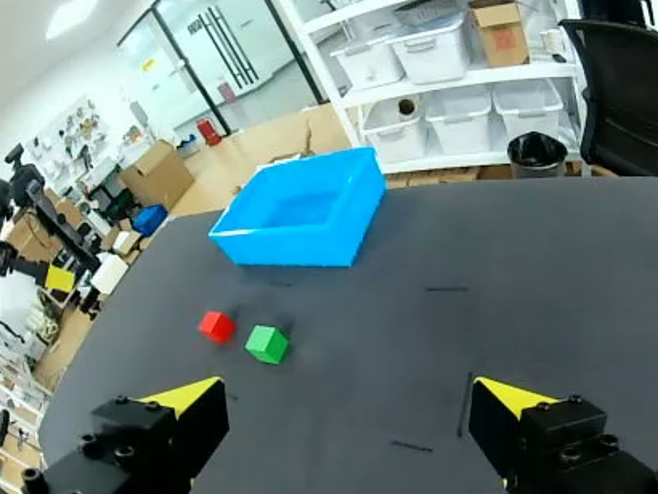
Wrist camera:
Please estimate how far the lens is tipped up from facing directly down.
54 deg
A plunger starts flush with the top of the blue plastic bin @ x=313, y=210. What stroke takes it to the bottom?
2.7 in
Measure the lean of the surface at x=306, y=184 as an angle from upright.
7 deg
